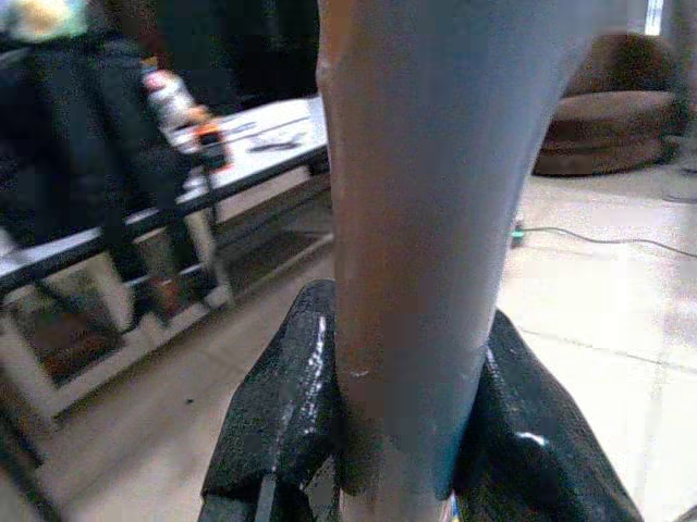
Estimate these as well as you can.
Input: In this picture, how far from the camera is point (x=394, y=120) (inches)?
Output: 2.0 inches from the camera.
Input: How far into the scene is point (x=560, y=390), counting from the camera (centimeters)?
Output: I'd estimate 5.9 centimeters.
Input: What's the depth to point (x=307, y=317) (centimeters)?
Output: Depth: 6.9 centimeters.
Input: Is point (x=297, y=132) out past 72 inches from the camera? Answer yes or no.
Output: no
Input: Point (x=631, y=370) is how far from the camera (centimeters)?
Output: I'd say 96.9 centimeters.
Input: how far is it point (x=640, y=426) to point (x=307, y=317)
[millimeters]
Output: My estimate is 1022 millimeters.
